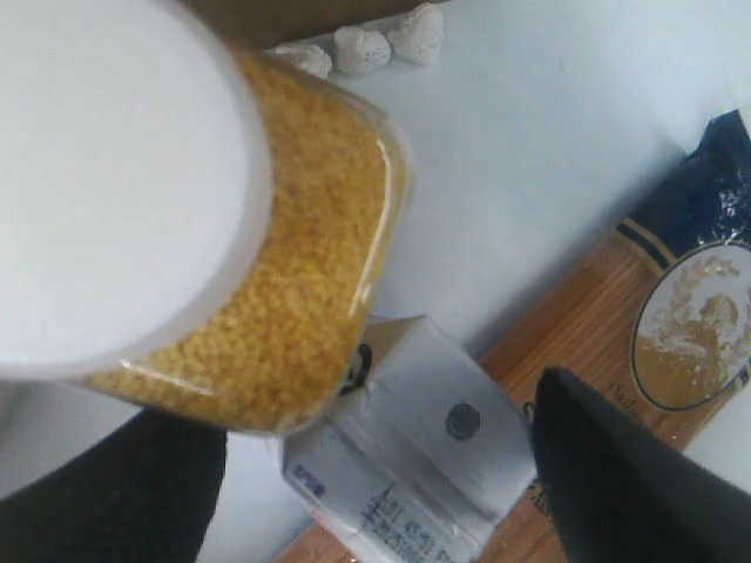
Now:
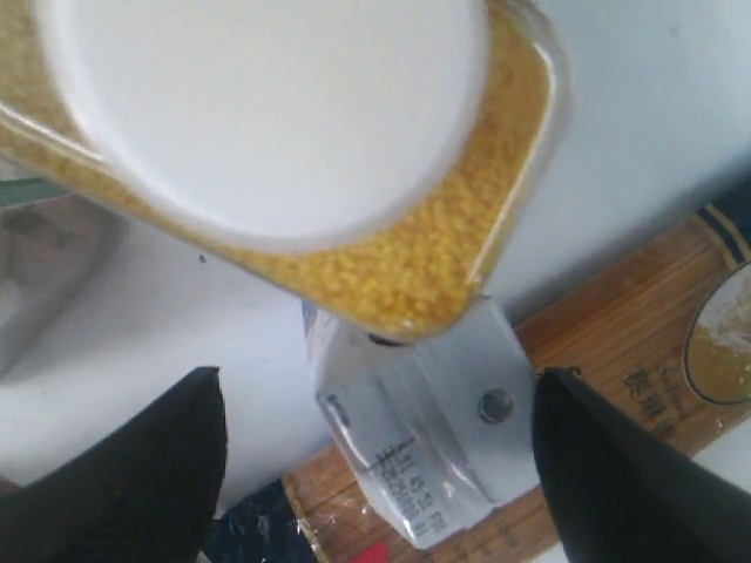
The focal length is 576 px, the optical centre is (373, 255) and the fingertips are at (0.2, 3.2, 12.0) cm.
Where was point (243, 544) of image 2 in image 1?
out of view
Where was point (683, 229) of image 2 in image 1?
[607, 246]
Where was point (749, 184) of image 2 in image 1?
[661, 192]
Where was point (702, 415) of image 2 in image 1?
[665, 426]
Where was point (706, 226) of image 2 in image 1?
[628, 240]
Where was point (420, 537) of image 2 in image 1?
out of view
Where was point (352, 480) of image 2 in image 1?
[343, 550]
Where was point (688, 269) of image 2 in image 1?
[618, 284]
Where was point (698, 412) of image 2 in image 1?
[660, 423]
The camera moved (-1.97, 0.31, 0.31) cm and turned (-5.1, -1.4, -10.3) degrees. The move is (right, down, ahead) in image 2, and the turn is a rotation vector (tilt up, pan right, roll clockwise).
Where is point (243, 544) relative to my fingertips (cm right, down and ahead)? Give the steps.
Same point in image 1: out of view, so can't triangulate
Depth by eye ≈ 20.2 cm
Right of the camera = (x - centre x) * depth / focal length = (243 - 373) * 20.2 / 576 = -4.6 cm
Down from the camera = (y - centre y) * depth / focal length = (544 - 255) * 20.2 / 576 = 10.1 cm
Offset = (right, down, depth) - fingertips = (-4.6, 10.1, 20.2) - (0.2, 3.2, 12.0) = (-4.8, 6.9, 8.2) cm
Between the fingers? no
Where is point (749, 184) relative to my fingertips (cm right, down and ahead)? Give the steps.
Same point in image 1: (661, 192)
Lens distortion: small
Without the rotation = (661, 192) rotated by (5.1, 1.4, 10.3) degrees = (693, 194)
Shift in x = 693 - 749 = -56 px
Pixels from centre = 693 - 373 = 320 px
Depth = (focal length * move right - pixels from centre * move ahead) / shift = (576 * (-1.97) - 320 * 0.31) / (-56) = (-1134.72 - 99.2) / (-56) = -1233.92 / (-56) = 22.0 cm
Right of the camera ≈ 14.1 cm
Down from the camera ≈ -2.7 cm
Offset = (right, down, depth) - fingertips = (14.1, -2.7, 22.0) - (0.2, 3.2, 12.0) = (13.9, -5.9, 10.0) cm
Between the fingers? no
